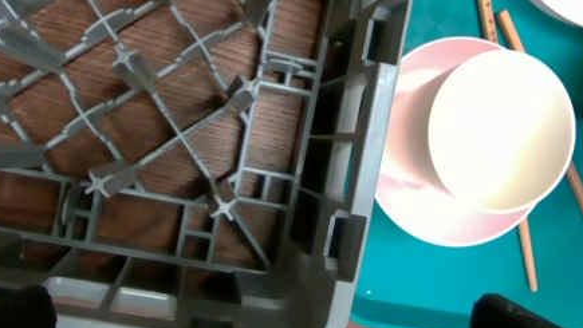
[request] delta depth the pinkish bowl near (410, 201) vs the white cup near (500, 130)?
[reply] 4 cm
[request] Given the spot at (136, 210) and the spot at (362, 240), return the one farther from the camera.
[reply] The spot at (136, 210)
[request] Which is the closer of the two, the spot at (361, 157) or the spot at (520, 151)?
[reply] The spot at (361, 157)
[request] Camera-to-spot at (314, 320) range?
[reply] 20 cm
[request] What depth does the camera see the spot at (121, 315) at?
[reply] 18 cm
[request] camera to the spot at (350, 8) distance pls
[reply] 23 cm
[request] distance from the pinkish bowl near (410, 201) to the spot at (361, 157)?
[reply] 9 cm
